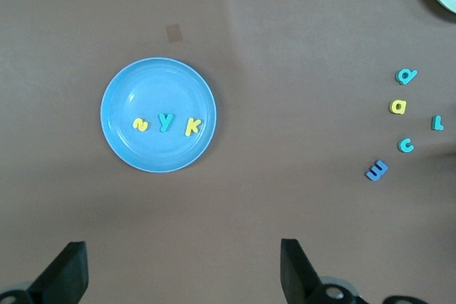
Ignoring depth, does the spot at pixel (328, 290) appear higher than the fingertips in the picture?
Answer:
No.
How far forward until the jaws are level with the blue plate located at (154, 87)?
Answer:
Looks like 16.5 inches.
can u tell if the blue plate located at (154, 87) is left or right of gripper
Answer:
Confirmed: left.
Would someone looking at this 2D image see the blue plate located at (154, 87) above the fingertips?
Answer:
Yes.
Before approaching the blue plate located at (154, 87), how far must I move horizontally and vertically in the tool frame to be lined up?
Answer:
It's 3.2 inches to the left and 3.5 inches up in the gripper's frame.
